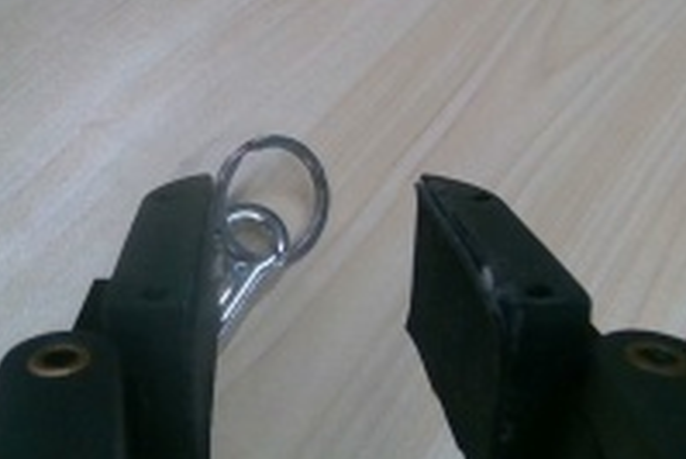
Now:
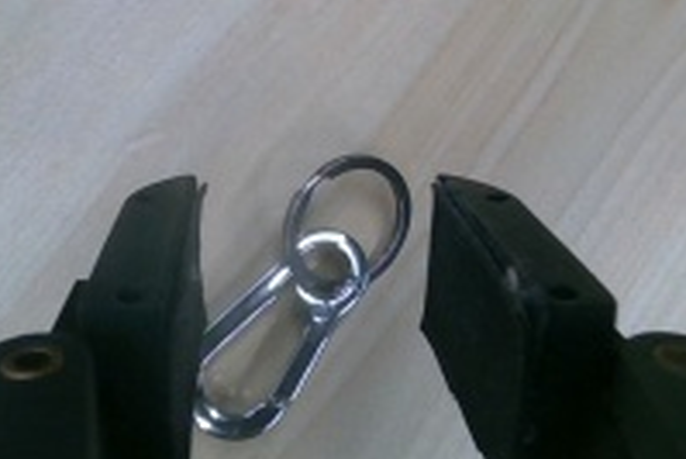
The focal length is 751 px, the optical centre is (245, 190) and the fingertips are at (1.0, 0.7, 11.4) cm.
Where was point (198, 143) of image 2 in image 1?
[145, 127]
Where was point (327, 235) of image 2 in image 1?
[255, 212]
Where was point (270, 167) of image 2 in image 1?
[207, 153]
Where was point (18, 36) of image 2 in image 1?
out of view
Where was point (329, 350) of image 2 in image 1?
[249, 320]
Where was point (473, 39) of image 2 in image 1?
[386, 80]
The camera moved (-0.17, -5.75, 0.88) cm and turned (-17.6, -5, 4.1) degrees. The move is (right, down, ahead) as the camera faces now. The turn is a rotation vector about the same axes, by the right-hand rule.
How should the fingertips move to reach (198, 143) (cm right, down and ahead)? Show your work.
Match in image 1: (145, 127)
Lens distortion: small
Corrected for the turn = (145, 127) rotated by (17.6, 5, -4.1) degrees = (193, -112)
Shift in y = -112 - 143 = -255 px
Pixels from centre = -112 - 190 = -302 px
Depth = (focal length × move down - pixels from centre × move ahead) / shift = (751 × (-5.75) - (-302) × 0.88) / (-255) = (-4318.25 - (-265.76)) / (-255) = -4052.49 / (-255) = 15.9 cm
Right of the camera = (x - centre x) × depth / focal length = (198 - 245) × 15.9 / 751 = -1.0 cm
Down from the camera = (y - centre y) × depth / focal length = (143 - 190) × 15.9 / 751 = -1.0 cm
Offset = (right, down, depth) - fingertips = (-1.0, -1.0, 15.9) - (1.0, 0.7, 11.4) = (-2.0, -1.7, 4.5) cm
Between the fingers? no
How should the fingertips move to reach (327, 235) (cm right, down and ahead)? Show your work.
Match in image 1: (255, 212)
Lens distortion: small
Corrected for the turn = (255, 212) rotated by (17.6, 5, -4.1) degrees = (316, -28)
Shift in y = -28 - 235 = -263 px
Pixels from centre = -28 - 190 = -218 px
Depth = (focal length × move down - pixels from centre × move ahead) / shift = (751 × (-5.75) - (-218) × 0.88) / (-263) = (-4318.25 - (-191.84)) / (-263) = -4126.41 / (-263) = 15.7 cm
Right of the camera = (x - centre x) × depth / focal length = (327 - 245) × 15.7 / 751 = 1.7 cm
Down from the camera = (y - centre y) × depth / focal length = (235 - 190) × 15.7 / 751 = 0.9 cm
Offset = (right, down, depth) - fingertips = (1.7, 0.9, 15.7) - (1.0, 0.7, 11.4) = (0.7, 0.2, 4.3) cm
Between the fingers? no
